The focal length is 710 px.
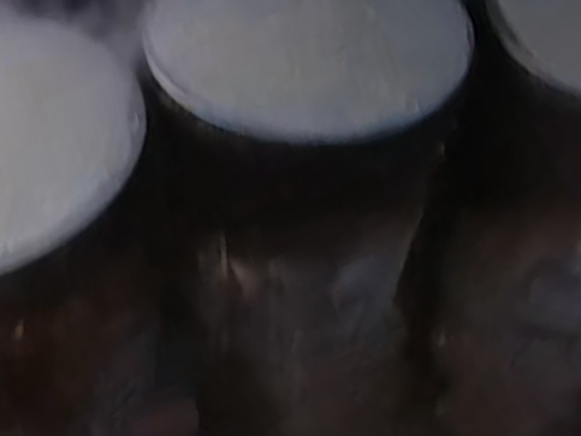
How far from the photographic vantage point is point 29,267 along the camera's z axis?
60.9 centimetres

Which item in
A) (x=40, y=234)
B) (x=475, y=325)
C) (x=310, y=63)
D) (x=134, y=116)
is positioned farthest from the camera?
(x=475, y=325)

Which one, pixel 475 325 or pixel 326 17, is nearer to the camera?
pixel 326 17

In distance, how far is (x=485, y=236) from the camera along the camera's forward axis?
1043 mm

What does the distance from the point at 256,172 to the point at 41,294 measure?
0.823 ft

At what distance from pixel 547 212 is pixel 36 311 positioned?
64.6 cm

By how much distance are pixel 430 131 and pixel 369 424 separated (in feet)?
2.679

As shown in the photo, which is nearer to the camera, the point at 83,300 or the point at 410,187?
the point at 83,300

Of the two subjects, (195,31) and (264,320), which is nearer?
(195,31)

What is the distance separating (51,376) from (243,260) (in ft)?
0.911

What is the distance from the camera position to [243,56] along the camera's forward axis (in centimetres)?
78.1

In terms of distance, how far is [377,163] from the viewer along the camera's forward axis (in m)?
0.773

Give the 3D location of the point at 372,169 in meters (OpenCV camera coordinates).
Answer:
(0.088, -0.054, 0.781)

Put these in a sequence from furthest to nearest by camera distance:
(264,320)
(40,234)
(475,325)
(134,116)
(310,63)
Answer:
1. (475,325)
2. (264,320)
3. (310,63)
4. (134,116)
5. (40,234)

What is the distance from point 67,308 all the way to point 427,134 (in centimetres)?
42.9

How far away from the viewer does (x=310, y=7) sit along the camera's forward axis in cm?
83.8

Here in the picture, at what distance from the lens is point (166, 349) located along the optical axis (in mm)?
996

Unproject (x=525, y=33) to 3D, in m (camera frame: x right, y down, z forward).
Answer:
(0.283, -0.225, 0.869)

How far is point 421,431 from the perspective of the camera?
4.668ft

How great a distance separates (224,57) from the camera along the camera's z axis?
2.556 feet

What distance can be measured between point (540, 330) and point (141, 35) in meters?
0.740

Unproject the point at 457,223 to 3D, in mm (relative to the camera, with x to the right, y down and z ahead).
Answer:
(243, 7, 1056)

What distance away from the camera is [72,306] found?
2.306 ft
